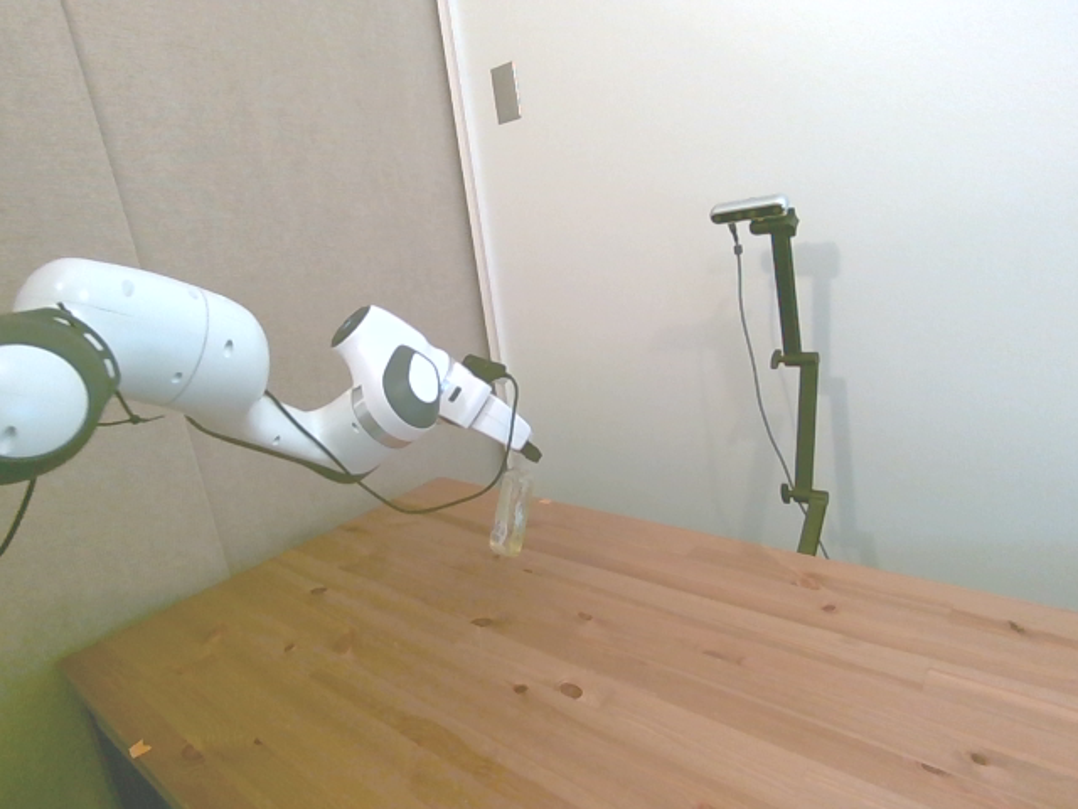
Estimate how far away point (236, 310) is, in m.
0.576
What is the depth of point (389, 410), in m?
0.736
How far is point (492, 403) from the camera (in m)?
0.840
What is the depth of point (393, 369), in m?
0.743
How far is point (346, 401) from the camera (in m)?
0.764
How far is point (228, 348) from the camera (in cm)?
56.1
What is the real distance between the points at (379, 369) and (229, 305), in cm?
20.1
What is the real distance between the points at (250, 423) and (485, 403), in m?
0.287
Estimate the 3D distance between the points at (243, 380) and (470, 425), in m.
0.313
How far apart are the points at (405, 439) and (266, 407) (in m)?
0.151
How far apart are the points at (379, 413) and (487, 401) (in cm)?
15.2
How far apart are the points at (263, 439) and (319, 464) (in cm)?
8.8
